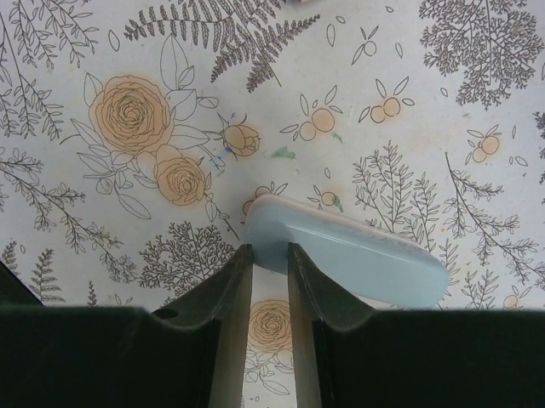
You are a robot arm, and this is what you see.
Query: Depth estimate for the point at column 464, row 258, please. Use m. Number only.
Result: 0.202
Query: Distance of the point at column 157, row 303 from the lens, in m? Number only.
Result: 0.202
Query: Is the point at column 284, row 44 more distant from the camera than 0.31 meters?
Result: no
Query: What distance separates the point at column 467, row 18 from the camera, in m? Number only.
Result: 0.164
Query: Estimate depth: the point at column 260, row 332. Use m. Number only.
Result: 0.211
